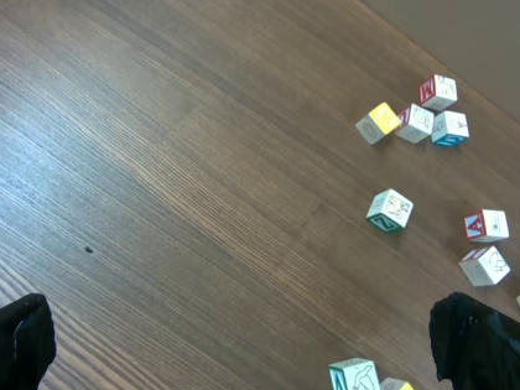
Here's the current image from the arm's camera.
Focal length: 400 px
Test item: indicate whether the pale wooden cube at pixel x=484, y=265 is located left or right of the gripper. right
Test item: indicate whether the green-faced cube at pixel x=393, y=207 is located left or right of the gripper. right
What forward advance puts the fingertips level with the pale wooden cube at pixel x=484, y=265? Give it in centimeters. 25.8 centimeters
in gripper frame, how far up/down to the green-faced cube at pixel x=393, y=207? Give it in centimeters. 13.7 centimeters down
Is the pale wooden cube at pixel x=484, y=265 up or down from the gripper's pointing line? down
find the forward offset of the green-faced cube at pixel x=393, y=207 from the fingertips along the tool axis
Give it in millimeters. 278 millimeters
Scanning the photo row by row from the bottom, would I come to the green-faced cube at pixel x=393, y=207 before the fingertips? no
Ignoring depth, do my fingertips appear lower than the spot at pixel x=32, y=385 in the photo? no
